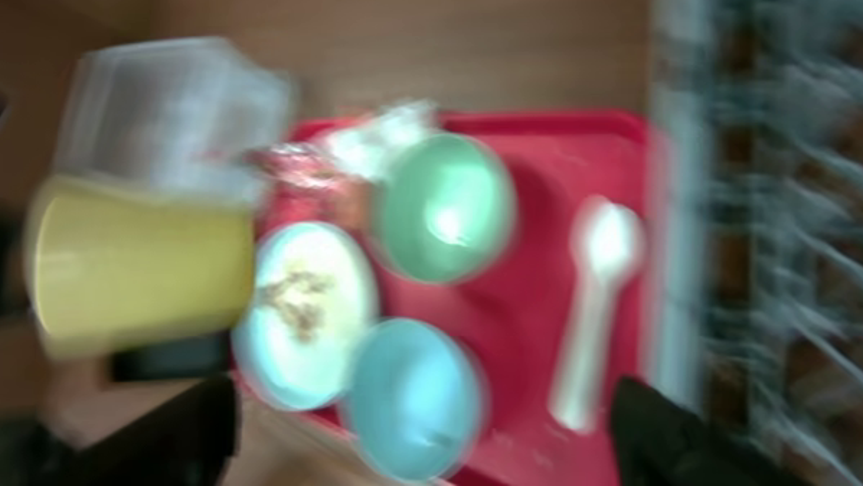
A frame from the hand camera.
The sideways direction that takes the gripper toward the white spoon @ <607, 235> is right.
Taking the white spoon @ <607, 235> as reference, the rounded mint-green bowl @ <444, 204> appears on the left side in the photo.
